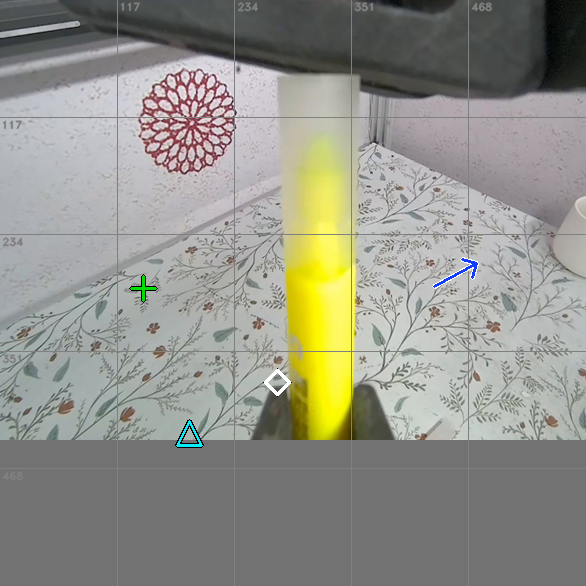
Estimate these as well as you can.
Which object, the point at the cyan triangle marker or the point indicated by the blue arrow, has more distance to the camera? The point indicated by the blue arrow
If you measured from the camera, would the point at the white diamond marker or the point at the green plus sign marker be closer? The point at the white diamond marker
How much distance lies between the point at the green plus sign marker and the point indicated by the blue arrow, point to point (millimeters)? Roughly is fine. 511mm
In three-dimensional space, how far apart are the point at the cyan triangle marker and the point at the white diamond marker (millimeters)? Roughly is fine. 102mm
